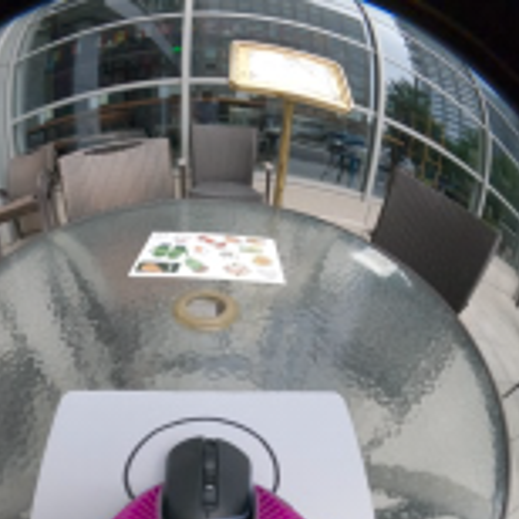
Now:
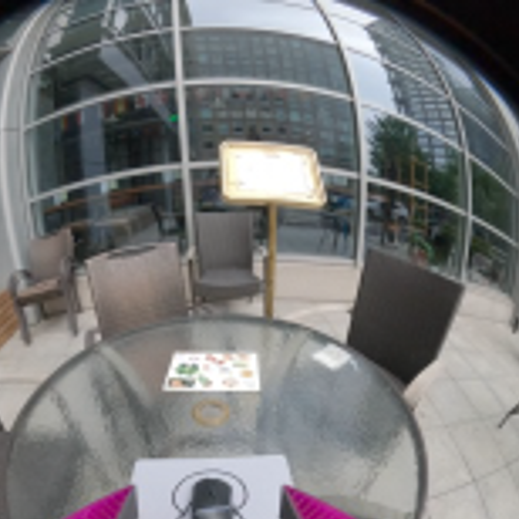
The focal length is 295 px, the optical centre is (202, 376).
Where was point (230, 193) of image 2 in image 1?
[241, 82]
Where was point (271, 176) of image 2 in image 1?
[289, 75]
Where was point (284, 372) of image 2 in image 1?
[316, 267]
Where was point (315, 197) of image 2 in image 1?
[340, 101]
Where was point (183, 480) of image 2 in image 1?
[149, 431]
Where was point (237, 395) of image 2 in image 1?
[248, 287]
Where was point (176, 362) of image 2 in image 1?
[154, 242]
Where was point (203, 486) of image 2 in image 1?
[191, 454]
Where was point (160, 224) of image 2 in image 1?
[151, 137]
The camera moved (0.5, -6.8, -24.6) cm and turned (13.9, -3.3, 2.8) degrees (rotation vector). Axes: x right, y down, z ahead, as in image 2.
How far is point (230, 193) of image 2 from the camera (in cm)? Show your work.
Match in image 1: (241, 82)
Lens distortion: too large to triangulate
Depth ≈ 100.0 cm
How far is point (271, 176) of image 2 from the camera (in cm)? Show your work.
Match in image 1: (289, 75)
Lens distortion: too large to triangulate
Depth ≈ 98.4 cm
